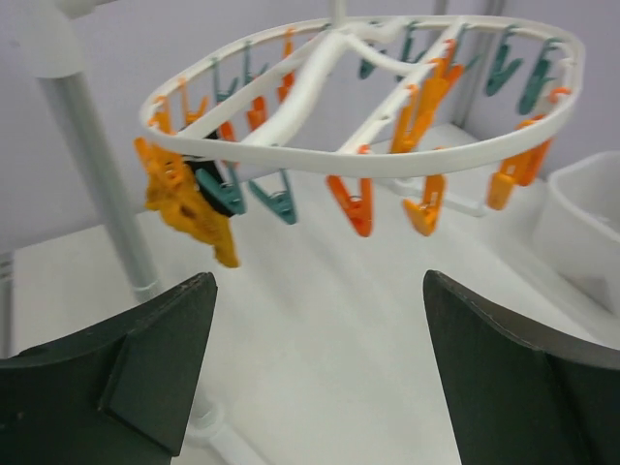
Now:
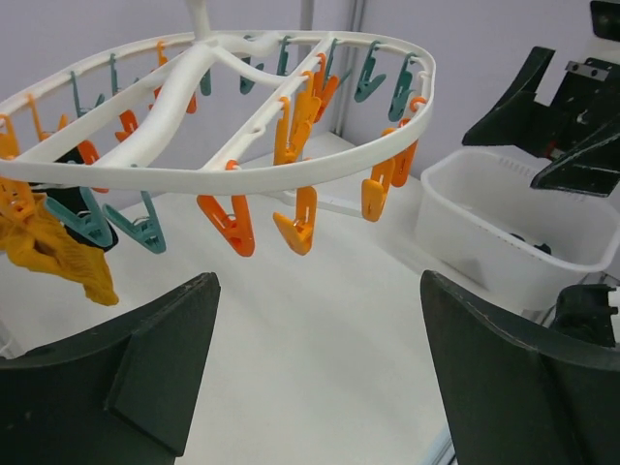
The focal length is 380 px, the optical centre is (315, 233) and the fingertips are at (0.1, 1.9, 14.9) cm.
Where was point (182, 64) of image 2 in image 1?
[317, 51]
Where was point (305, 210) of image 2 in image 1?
[432, 195]
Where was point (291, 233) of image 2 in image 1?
[417, 216]
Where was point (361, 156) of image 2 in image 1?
[491, 149]
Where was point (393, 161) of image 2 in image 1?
[527, 155]
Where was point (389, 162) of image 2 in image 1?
[522, 156]
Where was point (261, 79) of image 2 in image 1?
[390, 67]
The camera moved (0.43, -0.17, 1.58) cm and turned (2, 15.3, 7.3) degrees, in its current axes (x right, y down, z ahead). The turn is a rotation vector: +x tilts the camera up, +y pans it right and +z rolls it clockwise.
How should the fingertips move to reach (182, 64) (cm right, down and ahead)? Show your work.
In image 1: (317, 51)
Lens distortion: small, but the shift is too small to rely on once the turn is undone
Depth ≈ 30.9 cm
Right of the camera ≈ -10.9 cm
Down from the camera ≈ -13.9 cm
From the fingertips = (right, down, depth) - fingertips = (-10.9, -13.9, 30.9) - (0.1, 1.9, 14.9) = (-11.0, -15.8, 16.0) cm
Between the fingers? no
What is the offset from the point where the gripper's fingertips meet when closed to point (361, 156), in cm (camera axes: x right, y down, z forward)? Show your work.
In image 1: (491, 149)
Lens distortion: small
Corrected for the turn = (491, 149) rotated by (-2, -15.3, -7.3) degrees = (368, 155)
Parallax in x = 368 - 361 = 7 px, too small to triangulate
Depth ≈ 22.1 cm
Right of the camera = (x - centre x) × depth / focal length = (361 - 315) × 22.1 / 380 = 2.7 cm
Down from the camera = (y - centre y) × depth / focal length = (156 - 233) × 22.1 / 380 = -4.5 cm
From the fingertips = (right, down, depth) - fingertips = (2.7, -4.5, 22.1) - (0.1, 1.9, 14.9) = (2.6, -6.4, 7.2) cm
Between the fingers? no
